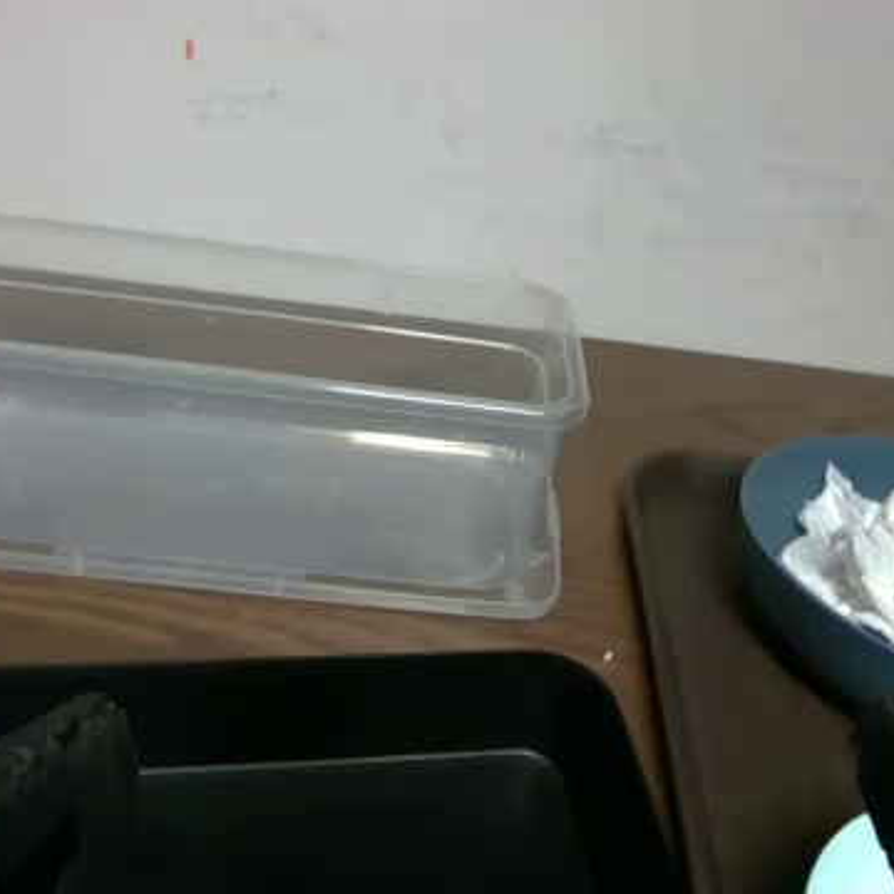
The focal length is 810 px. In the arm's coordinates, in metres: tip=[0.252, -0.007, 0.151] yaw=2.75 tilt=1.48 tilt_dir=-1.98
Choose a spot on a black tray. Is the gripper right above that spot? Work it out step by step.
Black tray: at (187, 771)
Spot straight below the gripper: below the picture
Gap right in the picture ≈ -0.075 m
Gap up in the picture ≈ 0.109 m
Picture right, in the arm's axes = (cos(yaw), sin(yaw)) = (cos(2.75), sin(2.75)) = (-0.924, 0.382)
Picture up, in the arm's axes = (-sin(yaw), cos(yaw)) = (-0.382, -0.924)
Move = gap right * picture right + gap up * picture up = -0.075 * (-0.924, 0.382) + 0.109 * (-0.382, -0.924) = (0.028, -0.129) m
New position = tip + move = (0.252, -0.007) + (0.028, -0.129) = (0.280, -0.136) m
Distance to move = sqrt(0.028^2 + (-0.129)^2) = 0.132 m
Lined up (within 0.02 m)? 0.132 >= 0.02, so no
